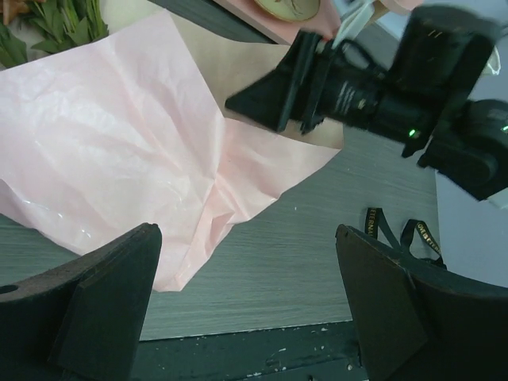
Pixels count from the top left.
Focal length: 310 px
The paper at pixel (119, 140) is located 23 centimetres from the end effector's fingertips.
